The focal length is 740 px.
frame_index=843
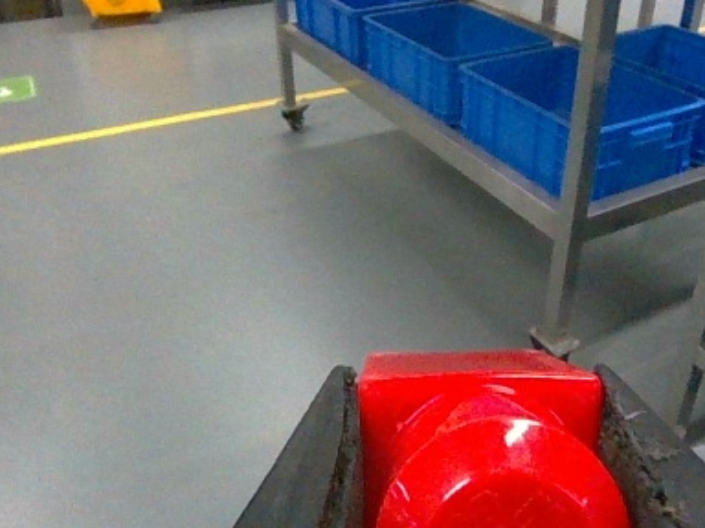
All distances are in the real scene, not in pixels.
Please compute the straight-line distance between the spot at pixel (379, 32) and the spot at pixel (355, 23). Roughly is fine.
It comes to 14 cm.
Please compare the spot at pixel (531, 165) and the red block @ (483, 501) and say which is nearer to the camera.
That would be the red block @ (483, 501).
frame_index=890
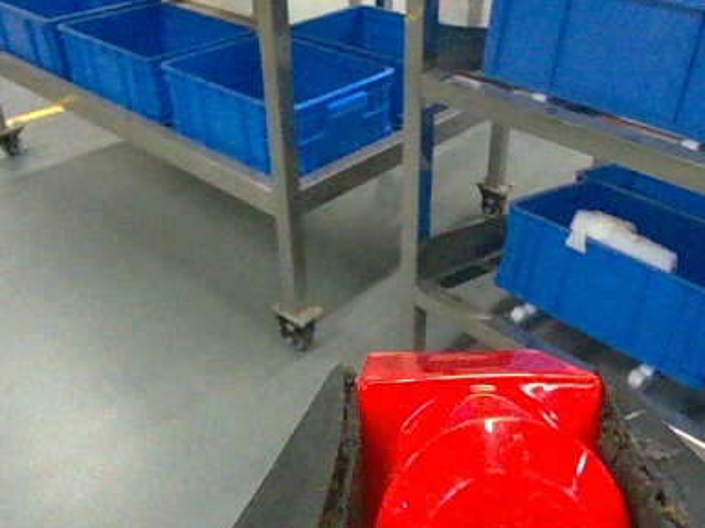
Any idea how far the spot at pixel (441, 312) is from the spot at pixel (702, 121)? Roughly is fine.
About 59 cm, straight-line.
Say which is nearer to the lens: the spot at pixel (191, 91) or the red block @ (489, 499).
The closer one is the red block @ (489, 499).
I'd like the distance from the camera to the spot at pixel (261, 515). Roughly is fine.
The camera is 7 cm from the spot at pixel (261, 515).
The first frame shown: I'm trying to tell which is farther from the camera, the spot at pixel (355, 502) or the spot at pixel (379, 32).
I'd go with the spot at pixel (379, 32).
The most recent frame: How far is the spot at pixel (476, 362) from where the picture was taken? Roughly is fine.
About 10 cm.
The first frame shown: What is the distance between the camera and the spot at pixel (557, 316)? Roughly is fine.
About 145 cm from the camera.
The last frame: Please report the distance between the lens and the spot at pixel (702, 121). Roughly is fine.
Estimated at 91 cm.
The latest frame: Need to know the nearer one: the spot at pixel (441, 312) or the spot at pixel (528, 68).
That would be the spot at pixel (528, 68).
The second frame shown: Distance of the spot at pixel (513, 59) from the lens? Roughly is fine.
Roughly 109 cm.
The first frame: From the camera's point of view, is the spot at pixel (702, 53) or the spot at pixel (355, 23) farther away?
The spot at pixel (355, 23) sits farther back.
